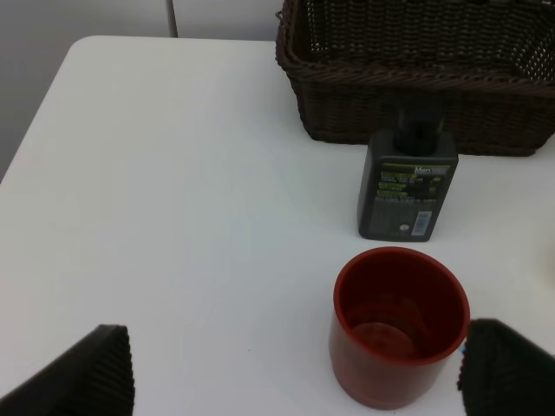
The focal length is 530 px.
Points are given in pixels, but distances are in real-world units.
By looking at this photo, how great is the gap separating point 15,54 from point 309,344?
0.608m

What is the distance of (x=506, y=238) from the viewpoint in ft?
1.495

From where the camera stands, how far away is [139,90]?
23.01 inches

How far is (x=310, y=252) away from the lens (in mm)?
445

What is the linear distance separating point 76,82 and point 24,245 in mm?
225

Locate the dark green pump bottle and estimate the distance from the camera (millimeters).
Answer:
(408, 194), 403 millimeters

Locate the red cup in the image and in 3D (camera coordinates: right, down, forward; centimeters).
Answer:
(399, 326), at (9.0, 8.9, 39.0)

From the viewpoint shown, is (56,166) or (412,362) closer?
(412,362)

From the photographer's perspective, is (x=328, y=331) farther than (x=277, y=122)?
No

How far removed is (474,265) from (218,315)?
0.698 ft

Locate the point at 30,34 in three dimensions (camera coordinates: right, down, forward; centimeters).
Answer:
(-33.0, -22.9, 71.5)

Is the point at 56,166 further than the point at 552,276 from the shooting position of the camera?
Yes

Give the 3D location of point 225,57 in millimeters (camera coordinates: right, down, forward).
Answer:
(-60, -175, 628)

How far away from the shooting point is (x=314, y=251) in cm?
44.6

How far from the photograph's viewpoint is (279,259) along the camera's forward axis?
440mm

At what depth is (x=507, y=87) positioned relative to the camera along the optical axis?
436 millimetres

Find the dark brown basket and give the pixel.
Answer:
(417, 94)

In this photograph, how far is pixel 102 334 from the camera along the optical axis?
110 mm

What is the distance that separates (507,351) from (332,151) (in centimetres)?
43.3

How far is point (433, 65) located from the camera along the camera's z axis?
61.6cm
